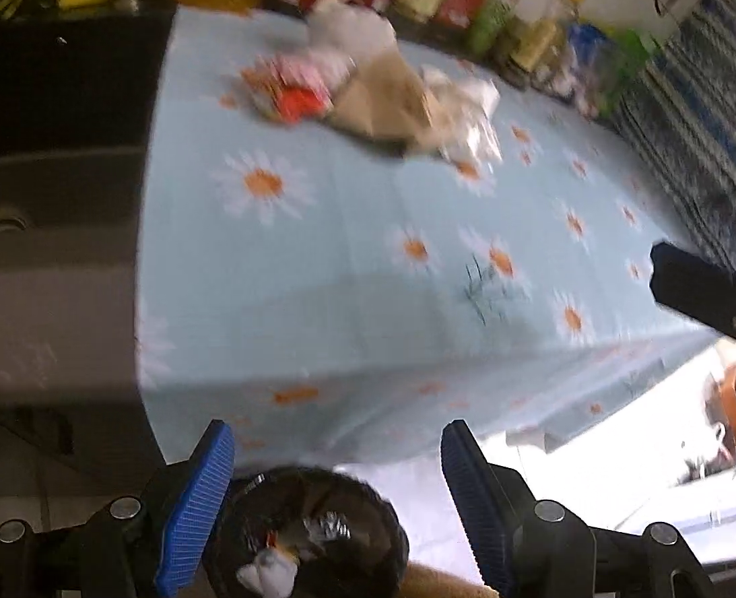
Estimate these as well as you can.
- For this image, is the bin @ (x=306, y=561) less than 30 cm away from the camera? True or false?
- false
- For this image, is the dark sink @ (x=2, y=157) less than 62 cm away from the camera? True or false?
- true
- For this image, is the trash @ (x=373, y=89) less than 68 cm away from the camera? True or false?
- true
